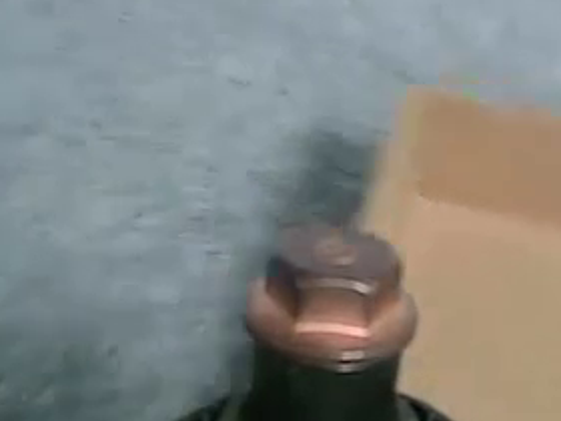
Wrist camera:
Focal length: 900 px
If I'm looking through this camera, how far away is the surface at (125, 181)? Use a full sentence. From the viewpoint of this photo, the surface at (125, 181) is 30.4 cm away.
between the surface at (295, 367) and the surface at (129, 233) which is further from camera
Use a full sentence. Of the two, the surface at (295, 367) and the surface at (129, 233), the farther is the surface at (129, 233).
Compute the norm of the vector from the surface at (299, 147) to the surface at (79, 15). Use a full sentence. From the surface at (299, 147) to the surface at (79, 15) it is 10.7 cm.
At what distance from the camera does the surface at (299, 147) appear? Use a full sentence. In this image, the depth of the surface at (299, 147) is roughly 31.1 cm.
